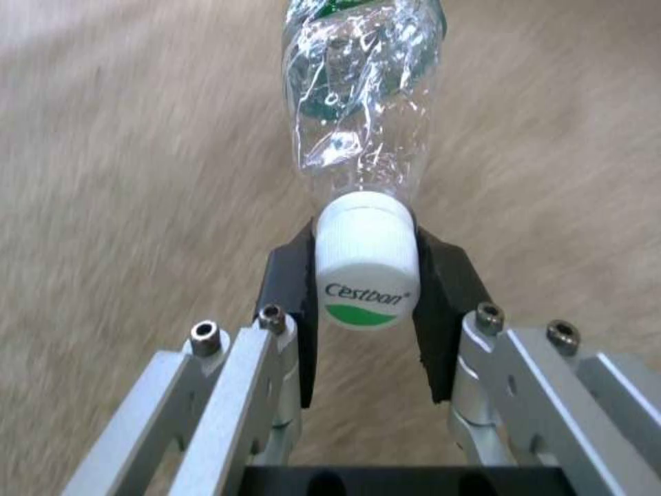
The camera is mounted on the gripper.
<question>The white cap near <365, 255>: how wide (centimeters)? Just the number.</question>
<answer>3.2</answer>
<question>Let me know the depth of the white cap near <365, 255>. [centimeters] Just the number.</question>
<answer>10.1</answer>
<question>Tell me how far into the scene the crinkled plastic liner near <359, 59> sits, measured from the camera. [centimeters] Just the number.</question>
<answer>12.1</answer>
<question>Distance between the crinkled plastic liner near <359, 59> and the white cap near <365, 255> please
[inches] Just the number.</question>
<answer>2.2</answer>
